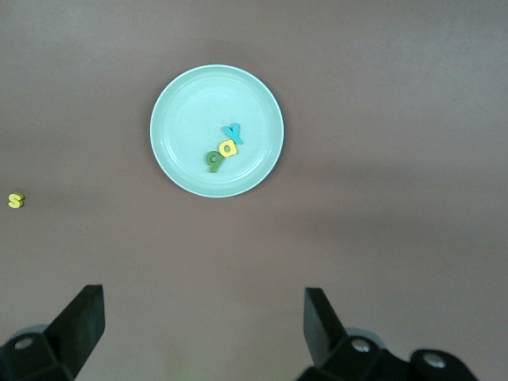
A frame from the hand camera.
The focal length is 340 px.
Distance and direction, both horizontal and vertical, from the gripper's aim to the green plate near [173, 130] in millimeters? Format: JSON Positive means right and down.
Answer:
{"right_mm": -72, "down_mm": -80}
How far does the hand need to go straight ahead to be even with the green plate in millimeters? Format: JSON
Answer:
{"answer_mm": 373}
